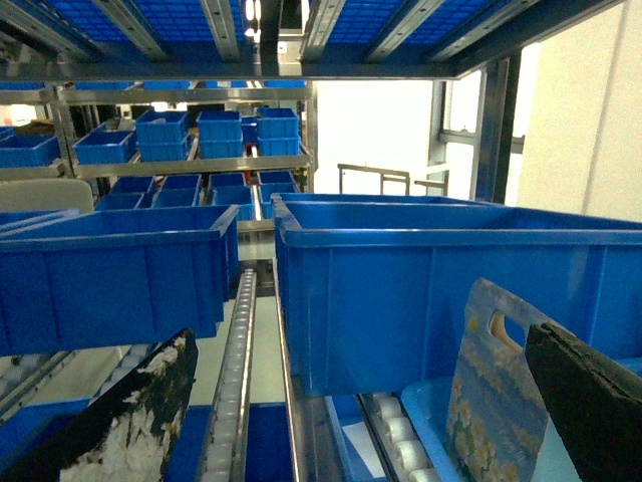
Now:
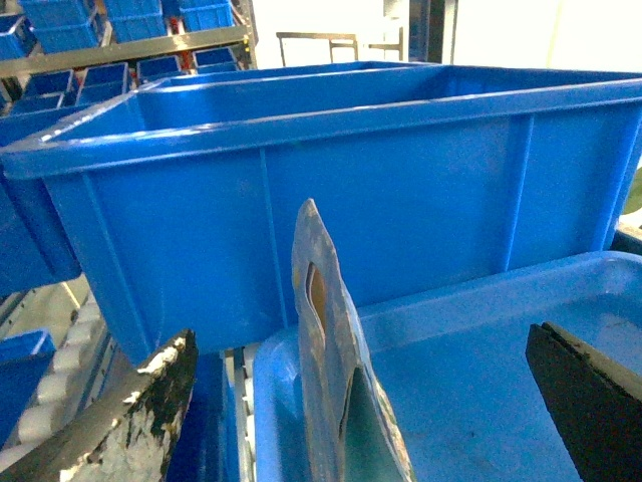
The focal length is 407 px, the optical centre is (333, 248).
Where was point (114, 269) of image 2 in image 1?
[324, 315]
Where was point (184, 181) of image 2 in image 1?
[384, 262]
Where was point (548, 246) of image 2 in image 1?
[615, 345]
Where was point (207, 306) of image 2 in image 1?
[372, 353]
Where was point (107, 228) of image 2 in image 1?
[330, 286]
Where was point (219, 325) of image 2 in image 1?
[376, 370]
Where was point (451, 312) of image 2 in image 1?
hidden
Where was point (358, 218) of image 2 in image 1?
hidden
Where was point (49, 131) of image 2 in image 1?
[290, 222]
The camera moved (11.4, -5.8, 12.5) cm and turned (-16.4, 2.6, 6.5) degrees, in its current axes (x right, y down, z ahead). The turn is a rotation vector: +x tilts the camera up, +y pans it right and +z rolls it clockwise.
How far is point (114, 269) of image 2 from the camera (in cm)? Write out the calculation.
Same point in image 1: (324, 315)
Lens distortion: small
With the camera's turn undone = (324, 315) rotated by (16.4, -2.6, -6.5) degrees = (307, 200)
Parallax in x = 307 − 114 = 193 px
Pixels from centre = 307 − 333 = -26 px
Depth = (focal length × move right − pixels from centre × move ahead) ÷ parallax = (407 × 11.4 − (-26) × 12.5) ÷ 193 = (4639.8 − (-325)) ÷ 193 = 4964.8 ÷ 193 = 25.7 cm
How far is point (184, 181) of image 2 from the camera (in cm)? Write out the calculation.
Same point in image 1: (384, 262)
Lens distortion: small
With the camera's turn undone = (384, 262) rotated by (16.4, -2.6, -6.5) degrees = (361, 139)
Parallax in x = 361 − 184 = 177 px
Pixels from centre = 361 − 333 = 28 px
Depth = (focal length × move right − pixels from centre × move ahead) ÷ parallax = (407 × 11.4 − 28 × 12.5) ÷ 177 = (4639.8 − 350) ÷ 177 = 4289.8 ÷ 177 = 24.2 cm
